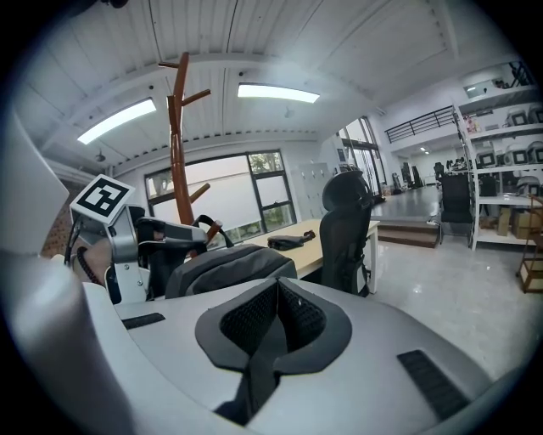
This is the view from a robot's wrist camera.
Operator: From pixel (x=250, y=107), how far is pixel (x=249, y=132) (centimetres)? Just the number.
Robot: 79.6
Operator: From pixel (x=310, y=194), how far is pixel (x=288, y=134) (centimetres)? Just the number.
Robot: 170.5
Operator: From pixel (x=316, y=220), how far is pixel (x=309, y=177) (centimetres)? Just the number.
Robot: 154.8
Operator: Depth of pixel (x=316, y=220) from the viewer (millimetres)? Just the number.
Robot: 1514
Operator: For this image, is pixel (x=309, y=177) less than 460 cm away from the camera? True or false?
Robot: True
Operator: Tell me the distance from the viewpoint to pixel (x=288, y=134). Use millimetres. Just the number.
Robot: 2968
